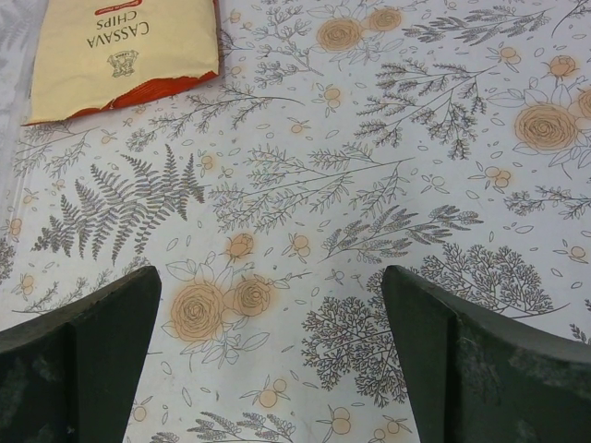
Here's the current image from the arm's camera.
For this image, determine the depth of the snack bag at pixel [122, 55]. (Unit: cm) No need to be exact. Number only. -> 37
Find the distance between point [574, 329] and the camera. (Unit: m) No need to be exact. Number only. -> 0.24
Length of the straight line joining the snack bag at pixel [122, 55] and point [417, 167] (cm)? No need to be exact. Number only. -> 29
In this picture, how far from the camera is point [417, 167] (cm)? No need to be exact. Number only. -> 30
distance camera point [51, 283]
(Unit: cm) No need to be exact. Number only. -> 31
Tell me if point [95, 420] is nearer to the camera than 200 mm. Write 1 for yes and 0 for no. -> 1
